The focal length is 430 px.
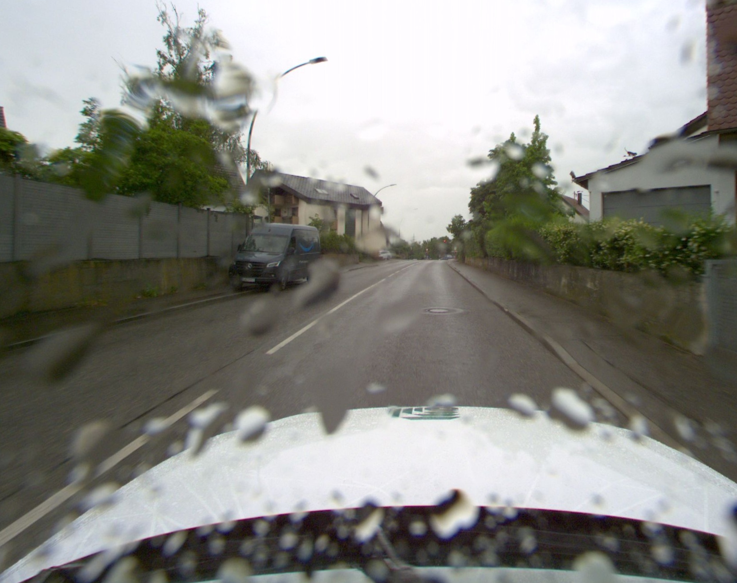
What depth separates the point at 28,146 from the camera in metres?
10.0

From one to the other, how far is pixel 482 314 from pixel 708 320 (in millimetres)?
4675

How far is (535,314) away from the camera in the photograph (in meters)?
8.51

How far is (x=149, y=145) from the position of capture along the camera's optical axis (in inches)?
538

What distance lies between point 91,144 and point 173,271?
4597 mm

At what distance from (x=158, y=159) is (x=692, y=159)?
15625 mm

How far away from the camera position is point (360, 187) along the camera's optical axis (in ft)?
220

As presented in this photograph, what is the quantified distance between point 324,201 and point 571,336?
5179 cm

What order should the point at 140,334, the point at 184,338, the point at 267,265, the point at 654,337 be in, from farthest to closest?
the point at 267,265 > the point at 140,334 > the point at 184,338 > the point at 654,337

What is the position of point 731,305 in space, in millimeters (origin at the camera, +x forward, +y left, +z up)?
(4958, -4547, -192)

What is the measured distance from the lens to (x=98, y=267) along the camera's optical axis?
1199cm

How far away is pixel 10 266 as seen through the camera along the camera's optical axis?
32.0ft

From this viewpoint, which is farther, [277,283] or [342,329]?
[277,283]

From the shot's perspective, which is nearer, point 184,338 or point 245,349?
point 245,349

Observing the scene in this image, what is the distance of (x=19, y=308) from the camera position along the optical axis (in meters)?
9.94

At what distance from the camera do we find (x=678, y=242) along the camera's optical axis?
18.4 ft

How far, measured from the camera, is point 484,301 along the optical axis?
11581 millimetres

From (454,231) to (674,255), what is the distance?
3899 cm

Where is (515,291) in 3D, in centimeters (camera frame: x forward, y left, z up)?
(1308, -464, 1)

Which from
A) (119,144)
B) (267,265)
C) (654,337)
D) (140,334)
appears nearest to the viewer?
(654,337)

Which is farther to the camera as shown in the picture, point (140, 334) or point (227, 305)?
point (227, 305)

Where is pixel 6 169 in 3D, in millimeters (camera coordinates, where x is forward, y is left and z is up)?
(9810, 7524, 2584)

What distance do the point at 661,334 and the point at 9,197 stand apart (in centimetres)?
1251
